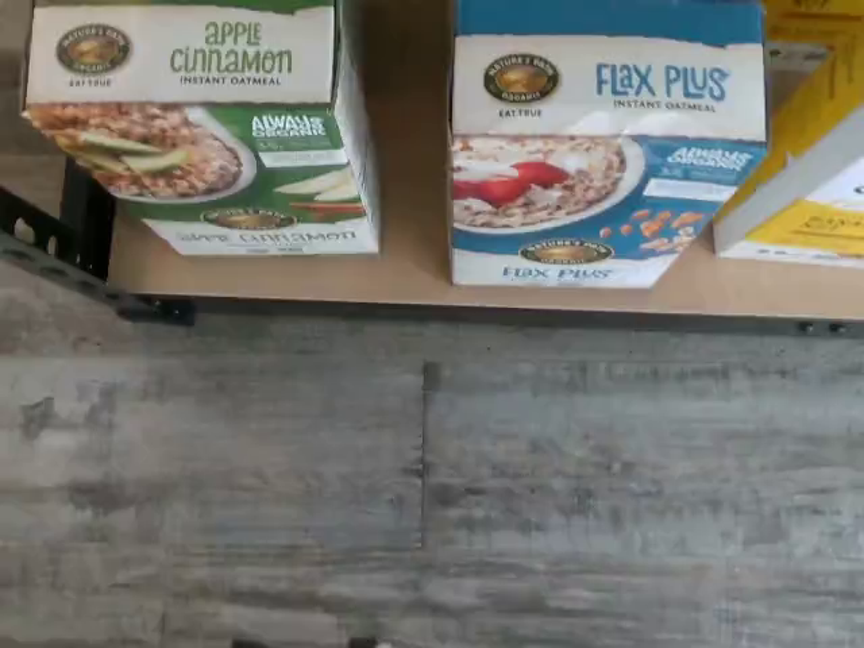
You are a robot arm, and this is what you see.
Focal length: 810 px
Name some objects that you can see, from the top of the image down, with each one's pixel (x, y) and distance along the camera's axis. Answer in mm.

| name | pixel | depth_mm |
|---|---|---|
| green oatmeal box | [224, 127] | 332 |
| blue oatmeal box | [593, 141] | 322 |
| yellow box | [805, 203] | 399 |

